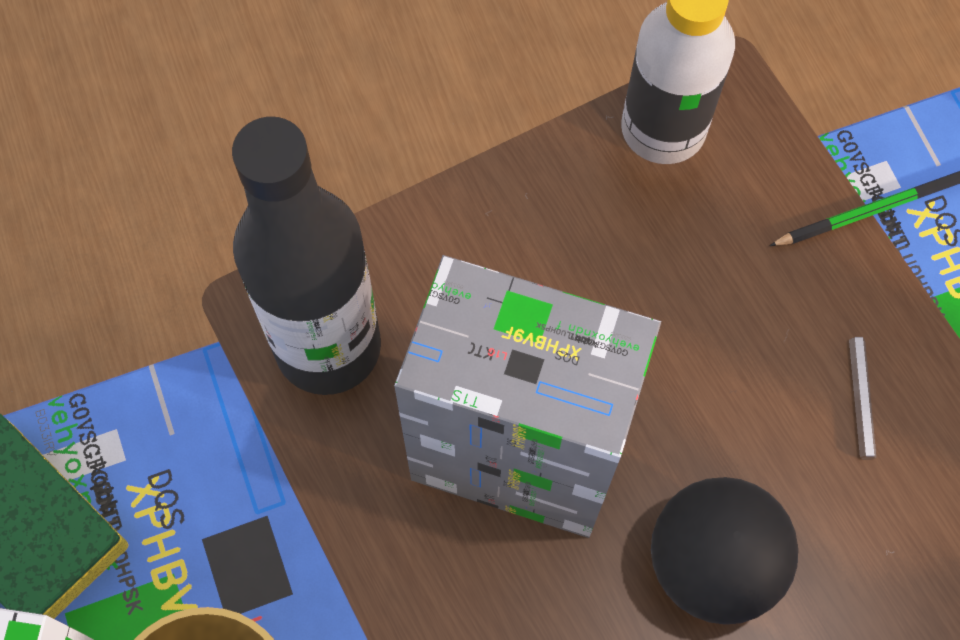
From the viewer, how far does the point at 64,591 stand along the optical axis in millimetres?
690

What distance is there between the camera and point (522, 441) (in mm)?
594

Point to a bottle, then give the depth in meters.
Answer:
[303,263], 0.603 meters

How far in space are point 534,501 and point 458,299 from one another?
14.3cm

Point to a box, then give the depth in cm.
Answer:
(520,394), 57.7 cm

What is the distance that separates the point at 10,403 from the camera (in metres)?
1.710

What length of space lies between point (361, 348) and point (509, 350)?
14.8 cm

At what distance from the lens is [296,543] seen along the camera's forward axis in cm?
72.2

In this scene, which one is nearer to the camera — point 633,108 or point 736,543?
point 736,543

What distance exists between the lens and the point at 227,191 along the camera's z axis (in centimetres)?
181.5

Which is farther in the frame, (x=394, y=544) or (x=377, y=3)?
(x=377, y=3)

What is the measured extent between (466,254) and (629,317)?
0.208 meters

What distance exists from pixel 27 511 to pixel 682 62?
1.348 feet

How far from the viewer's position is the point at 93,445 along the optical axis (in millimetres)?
741

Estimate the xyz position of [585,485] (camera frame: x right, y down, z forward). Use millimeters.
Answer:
(49, 76, 627)

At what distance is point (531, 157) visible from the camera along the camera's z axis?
803 mm

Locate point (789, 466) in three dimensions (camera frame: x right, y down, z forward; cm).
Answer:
(16.8, 7.9, 73.8)

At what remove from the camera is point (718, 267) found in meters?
0.779
